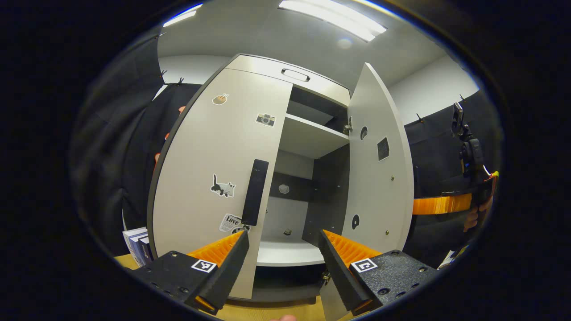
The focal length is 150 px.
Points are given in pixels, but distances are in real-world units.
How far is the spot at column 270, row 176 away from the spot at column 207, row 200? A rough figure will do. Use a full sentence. A straight line from the spot at column 270, row 176 to the spot at column 207, row 200 would be 15cm long.
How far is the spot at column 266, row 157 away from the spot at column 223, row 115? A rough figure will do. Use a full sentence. A straight line from the spot at column 266, row 157 to the spot at column 223, row 115 would be 16cm long.
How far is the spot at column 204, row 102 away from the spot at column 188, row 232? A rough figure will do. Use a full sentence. A straight line from the spot at column 204, row 102 to the spot at column 188, row 232 would be 36cm long.
